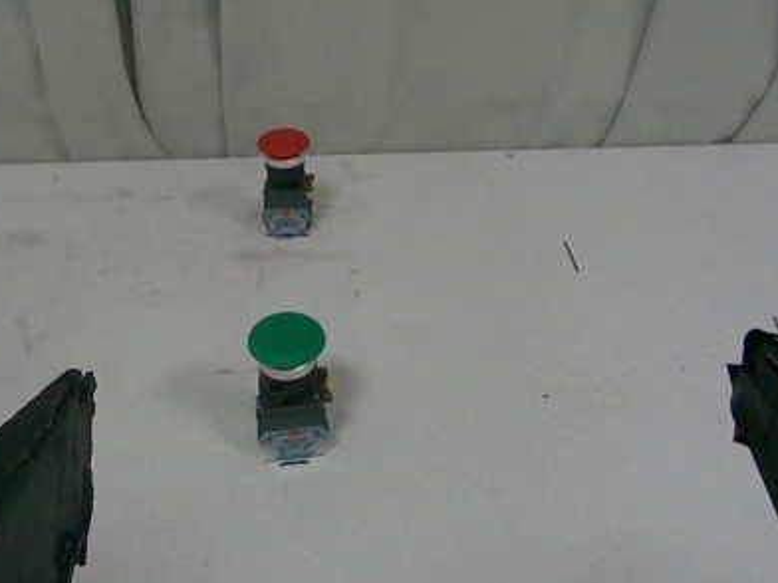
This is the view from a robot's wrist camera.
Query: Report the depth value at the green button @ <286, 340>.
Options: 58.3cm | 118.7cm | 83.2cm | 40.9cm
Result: 40.9cm
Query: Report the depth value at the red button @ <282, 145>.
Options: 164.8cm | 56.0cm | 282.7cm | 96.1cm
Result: 56.0cm
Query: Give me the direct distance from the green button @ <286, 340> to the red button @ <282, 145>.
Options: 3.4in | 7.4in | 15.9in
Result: 7.4in
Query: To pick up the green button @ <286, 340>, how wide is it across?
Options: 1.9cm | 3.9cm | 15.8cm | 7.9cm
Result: 3.9cm
